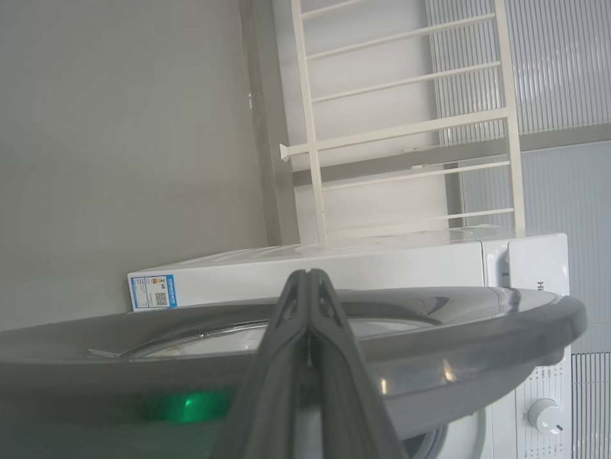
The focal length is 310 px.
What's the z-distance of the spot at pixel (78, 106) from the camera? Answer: 23.0 inches.
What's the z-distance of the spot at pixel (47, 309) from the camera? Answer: 19.7 inches.
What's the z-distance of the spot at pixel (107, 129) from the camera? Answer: 25.1 inches.
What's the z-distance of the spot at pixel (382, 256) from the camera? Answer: 19.3 inches.
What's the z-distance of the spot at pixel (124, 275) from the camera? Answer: 25.5 inches.
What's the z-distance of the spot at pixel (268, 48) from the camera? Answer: 49.2 inches.
